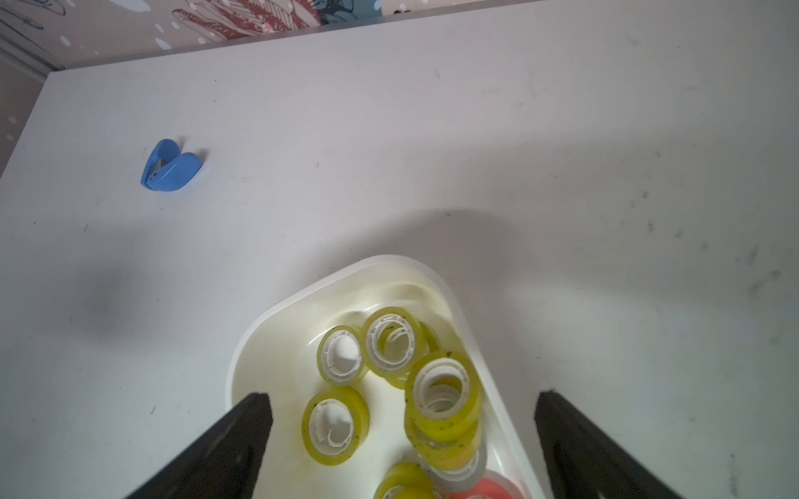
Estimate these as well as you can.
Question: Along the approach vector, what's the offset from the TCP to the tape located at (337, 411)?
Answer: Something like 8.3 cm.

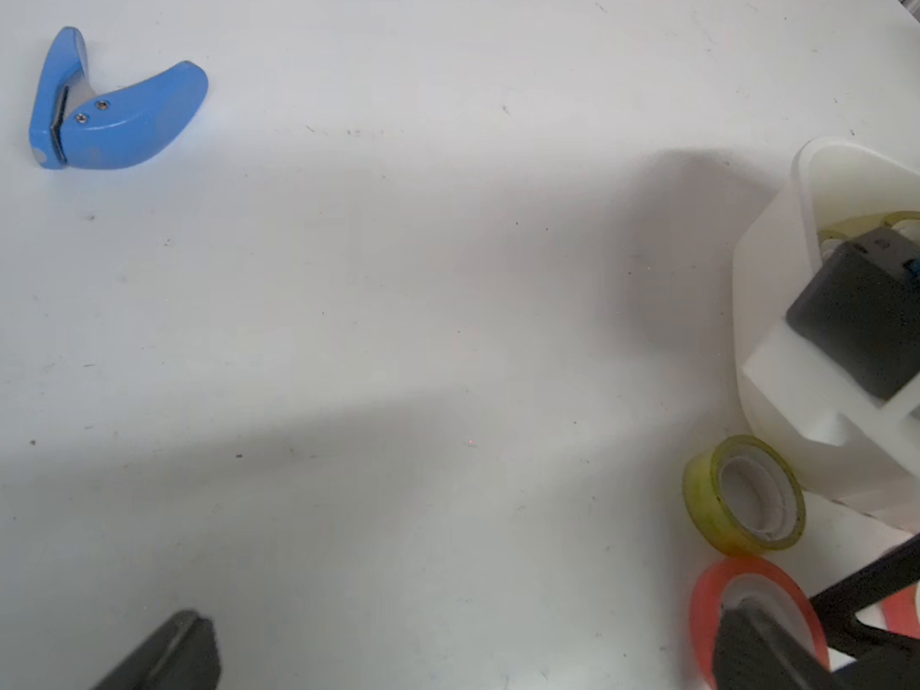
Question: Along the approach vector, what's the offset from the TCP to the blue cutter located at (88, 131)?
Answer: Something like 15.0 cm.

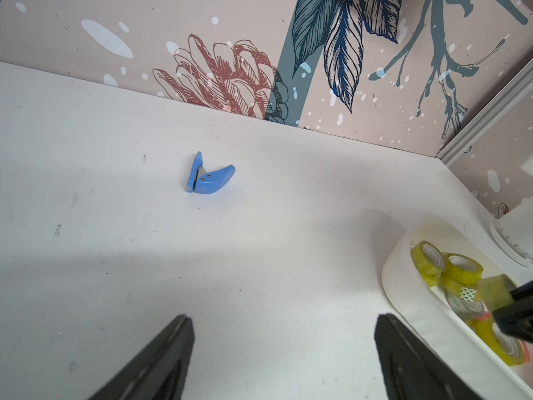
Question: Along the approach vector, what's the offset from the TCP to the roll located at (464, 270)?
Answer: Something like 17.2 cm.

